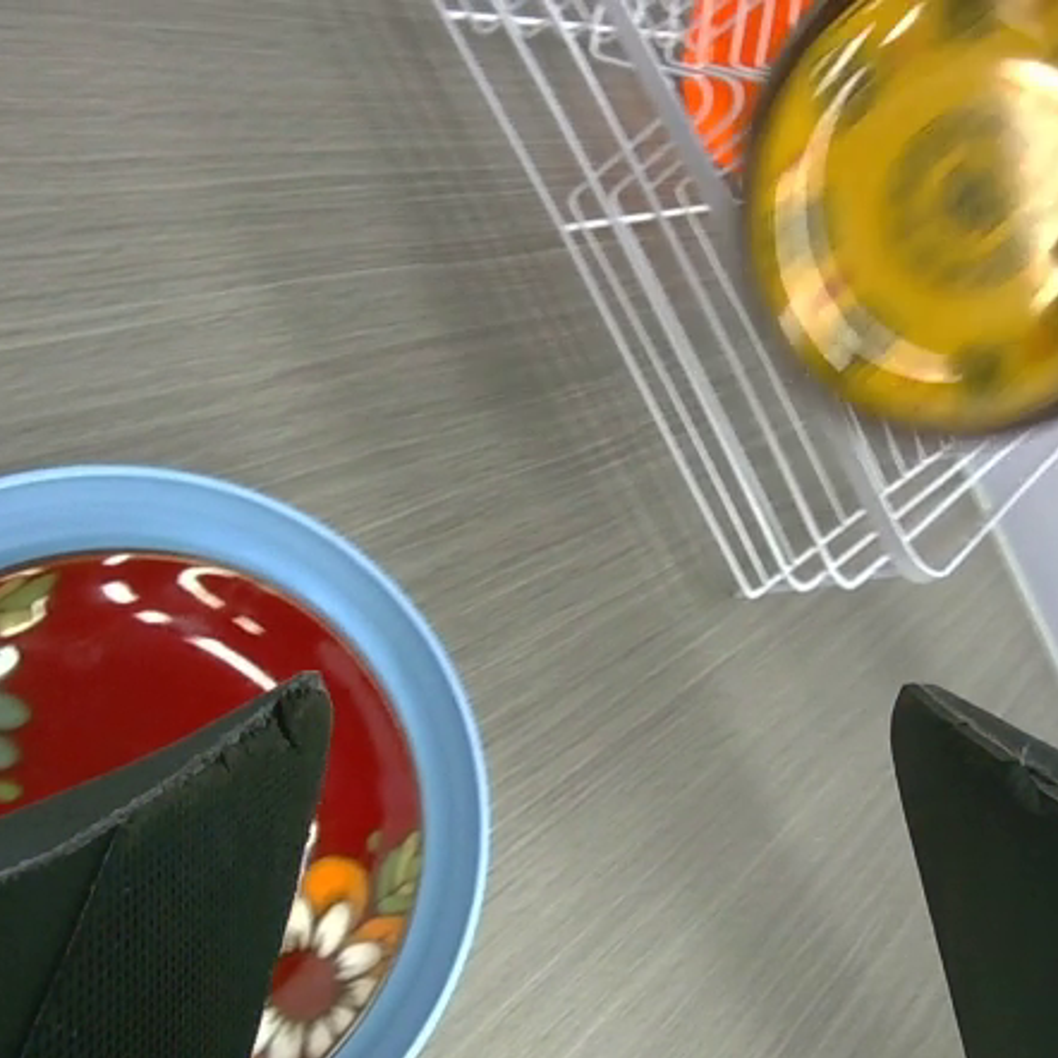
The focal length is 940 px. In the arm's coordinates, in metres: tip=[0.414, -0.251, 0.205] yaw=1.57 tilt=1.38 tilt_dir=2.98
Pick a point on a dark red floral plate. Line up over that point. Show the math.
Dark red floral plate: at (32, 676)
Where the gripper would land: (226, 854)
Offset right in the picture ≈ -0.063 m
Offset up in the picture ≈ 0.036 m
Picture right, in the arm's axes = (cos(yaw), sin(yaw)) = (cos(1.57), sin(1.57)) = (0.001, 1.000)
Picture up, in the arm's axes = (-sin(yaw), cos(yaw)) = (-1.000, 0.001)
Move = offset right · picture right + offset up · picture up = -0.063 · (0.001, 1.000) + 0.036 · (-1.000, 0.001) = (-0.036, -0.063) m
Goal = tip + move = (0.414, -0.251) + (-0.036, -0.063) = (0.378, -0.314) m
Distance to move = √((-0.036)² + (-0.063)²) = 0.073 m
Already lined up (within 0.02 m)? 0.073 ≥ 0.02, so no
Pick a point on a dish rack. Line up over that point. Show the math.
Dish rack: at (815, 496)
Where the gripper would land: (226, 854)
Offset right in the picture ≈ 0.291 m
Offset up in the picture ≈ 0.230 m
Picture right, in the arm's axes = (cos(yaw), sin(yaw)) = (cos(1.57), sin(1.57)) = (0.001, 1.000)
Picture up, in the arm's axes = (-sin(yaw), cos(yaw)) = (-1.000, 0.001)
Move = offset right · picture right + offset up · picture up = 0.291 · (0.001, 1.000) + 0.230 · (-1.000, 0.001) = (-0.230, 0.291) m
Goal = tip + move = (0.414, -0.251) + (-0.230, 0.291) = (0.184, 0.040) m
Distance to move = √((-0.230)² + 0.291²) = 0.371 m
Already lined up (within 0.02 m)? 0.371 ≥ 0.02, so no
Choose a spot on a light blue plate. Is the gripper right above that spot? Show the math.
Light blue plate: at (10, 520)
Where the gripper would land: (226, 854)
Offset right in the picture ≈ -0.078 m
Offset up in the picture ≈ 0.074 m
Picture right, in the arm's axes = (cos(yaw), sin(yaw)) = (cos(1.57), sin(1.57)) = (0.001, 1.000)
Picture up, in the arm's axes = (-sin(yaw), cos(yaw)) = (-1.000, 0.001)
Move = offset right · picture right + offset up · picture up = -0.078 · (0.001, 1.000) + 0.074 · (-1.000, 0.001) = (-0.074, -0.078) m
Goal = tip + move = (0.414, -0.251) + (-0.074, -0.078) = (0.340, -0.329) m
Distance to move = √((-0.074)² + (-0.078)²) = 0.108 m
Lined up (within 0.02 m)? 0.108 ≥ 0.02, so no
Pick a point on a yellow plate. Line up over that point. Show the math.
Yellow plate: at (937, 137)
Where the gripper would land: (226, 854)
Offset right in the picture ≈ 0.112 m
Offset up in the picture ≈ 0.199 m
Picture right, in the arm's axes = (cos(yaw), sin(yaw)) = (cos(1.57), sin(1.57)) = (0.001, 1.000)
Picture up, in the arm's axes = (-sin(yaw), cos(yaw)) = (-1.000, 0.001)
Move = offset right · picture right + offset up · picture up = 0.112 · (0.001, 1.000) + 0.199 · (-1.000, 0.001) = (-0.199, 0.112) m
Goal = tip + move = (0.414, -0.251) + (-0.199, 0.112) = (0.215, -0.139) m
Distance to move = √((-0.199)² + 0.112²) = 0.228 m
Already lined up (within 0.02 m)? 0.228 ≥ 0.02, so no
